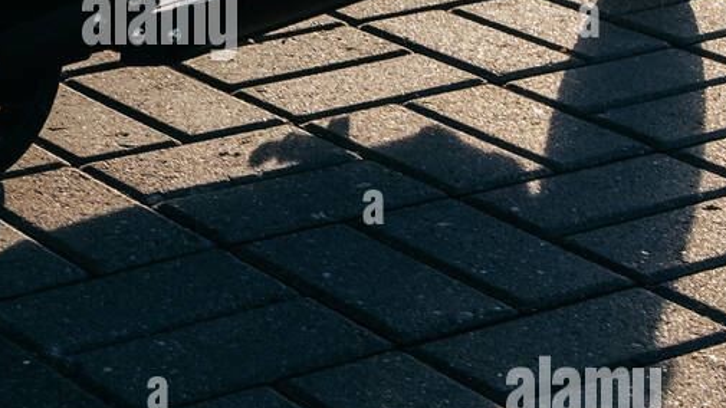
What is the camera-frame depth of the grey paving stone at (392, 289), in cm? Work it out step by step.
Edge pixels: (255, 247), (500, 311)
True size across the view ≈ 29.7 cm
Size in pixels = √((500 − 255)² + (311 − 247)²) = 253 px
Focal length ≈ 2260 px
Depth = focal length × true size ÷ size in pixels = 2260 × 29.7 ÷ 253 = 265.3 cm
